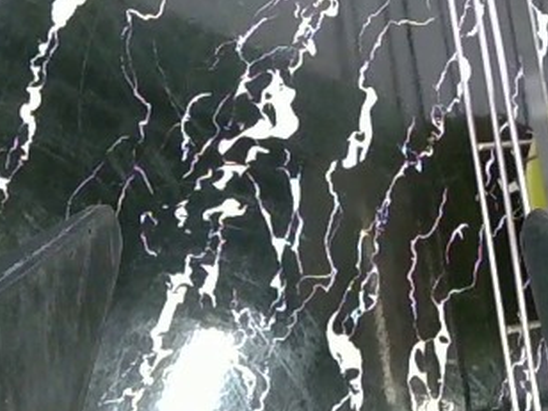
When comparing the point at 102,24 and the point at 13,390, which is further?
the point at 102,24

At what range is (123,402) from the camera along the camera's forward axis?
14.09 inches

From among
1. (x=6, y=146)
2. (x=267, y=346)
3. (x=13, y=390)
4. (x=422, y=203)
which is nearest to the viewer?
(x=13, y=390)

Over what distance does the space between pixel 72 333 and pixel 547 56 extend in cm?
41.8

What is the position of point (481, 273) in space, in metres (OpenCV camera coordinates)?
(0.128, 0.042, 0.425)

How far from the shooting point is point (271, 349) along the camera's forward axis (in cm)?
38.2

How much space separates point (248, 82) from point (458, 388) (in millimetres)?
218

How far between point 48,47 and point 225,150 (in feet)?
0.345

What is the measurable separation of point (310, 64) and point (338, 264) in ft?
0.384

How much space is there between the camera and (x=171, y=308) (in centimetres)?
36.9

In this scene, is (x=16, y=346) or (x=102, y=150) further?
(x=102, y=150)

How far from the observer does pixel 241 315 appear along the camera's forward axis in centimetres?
37.9

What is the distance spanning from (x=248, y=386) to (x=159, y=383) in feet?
0.152

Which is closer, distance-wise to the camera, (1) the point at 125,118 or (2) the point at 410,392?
(1) the point at 125,118

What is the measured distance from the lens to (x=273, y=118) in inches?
15.50

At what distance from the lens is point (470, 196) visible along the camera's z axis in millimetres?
428

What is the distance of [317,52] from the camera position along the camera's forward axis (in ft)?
1.332

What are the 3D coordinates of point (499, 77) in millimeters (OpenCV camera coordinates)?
(149, -84, 442)

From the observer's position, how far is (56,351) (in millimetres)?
120

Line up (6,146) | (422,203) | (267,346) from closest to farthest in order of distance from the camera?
(6,146) → (267,346) → (422,203)

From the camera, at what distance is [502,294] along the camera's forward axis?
0.428 metres

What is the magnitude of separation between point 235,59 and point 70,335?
285 millimetres

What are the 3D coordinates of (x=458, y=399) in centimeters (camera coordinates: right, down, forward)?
(10.9, 11.4, 41.3)
